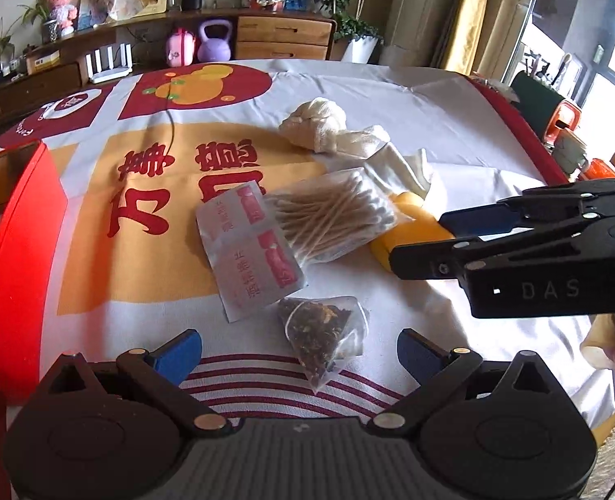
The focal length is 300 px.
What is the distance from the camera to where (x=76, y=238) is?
0.179 meters

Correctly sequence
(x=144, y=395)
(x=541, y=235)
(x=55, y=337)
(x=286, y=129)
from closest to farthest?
(x=144, y=395)
(x=541, y=235)
(x=55, y=337)
(x=286, y=129)

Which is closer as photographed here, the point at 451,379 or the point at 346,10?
the point at 451,379

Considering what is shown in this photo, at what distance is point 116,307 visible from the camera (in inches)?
5.89

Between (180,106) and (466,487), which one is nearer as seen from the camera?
(466,487)

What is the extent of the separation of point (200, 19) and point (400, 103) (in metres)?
1.390

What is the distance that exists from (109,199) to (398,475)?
0.255 meters

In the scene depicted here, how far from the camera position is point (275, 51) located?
1.365m

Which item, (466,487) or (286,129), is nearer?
(466,487)

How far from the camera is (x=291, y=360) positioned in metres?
0.153

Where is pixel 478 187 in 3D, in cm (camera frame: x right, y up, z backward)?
(19.6, 7.2, -30.5)

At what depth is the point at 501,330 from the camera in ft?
0.611

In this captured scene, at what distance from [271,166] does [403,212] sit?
12.2cm

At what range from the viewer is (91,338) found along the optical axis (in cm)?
13.5

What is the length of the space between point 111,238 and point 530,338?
0.320m

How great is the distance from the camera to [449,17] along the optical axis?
1.208 metres

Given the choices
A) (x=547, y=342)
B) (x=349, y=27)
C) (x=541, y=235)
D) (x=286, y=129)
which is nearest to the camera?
(x=541, y=235)

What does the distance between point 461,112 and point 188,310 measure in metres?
0.536

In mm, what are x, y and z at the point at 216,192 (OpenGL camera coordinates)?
(-70, 45, -228)

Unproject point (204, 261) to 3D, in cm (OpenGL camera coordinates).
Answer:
(-6.6, -0.7, -18.7)

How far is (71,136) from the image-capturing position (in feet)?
0.871

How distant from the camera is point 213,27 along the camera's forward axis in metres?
1.218

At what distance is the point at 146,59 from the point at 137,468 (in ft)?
6.546
